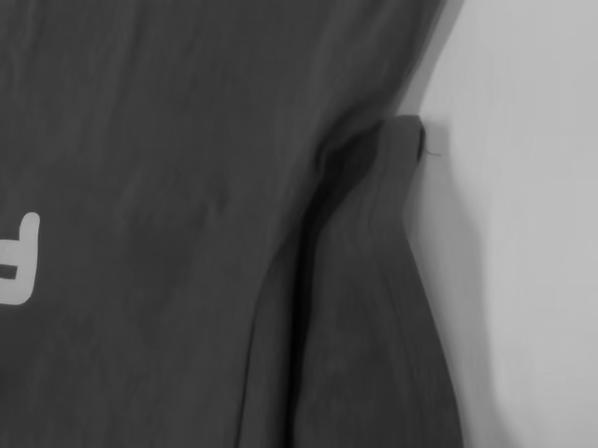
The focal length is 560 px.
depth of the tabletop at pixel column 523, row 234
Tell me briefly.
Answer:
About 0.220 m from the camera.
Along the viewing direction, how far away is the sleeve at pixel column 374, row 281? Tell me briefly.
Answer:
Roughly 0.219 m from the viewpoint.
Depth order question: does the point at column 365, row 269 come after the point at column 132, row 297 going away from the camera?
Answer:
nope
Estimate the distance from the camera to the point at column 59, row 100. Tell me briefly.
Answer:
It's about 0.324 m away.
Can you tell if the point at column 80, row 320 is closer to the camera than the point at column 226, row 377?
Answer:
nope
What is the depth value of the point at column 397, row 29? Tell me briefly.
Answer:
Estimated at 0.258 m.
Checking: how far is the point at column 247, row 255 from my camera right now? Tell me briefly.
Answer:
Estimated at 0.245 m.
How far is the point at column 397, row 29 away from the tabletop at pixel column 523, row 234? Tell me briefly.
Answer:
It's about 0.108 m.
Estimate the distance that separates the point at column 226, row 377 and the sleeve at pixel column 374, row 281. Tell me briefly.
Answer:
Around 0.071 m, point to point.
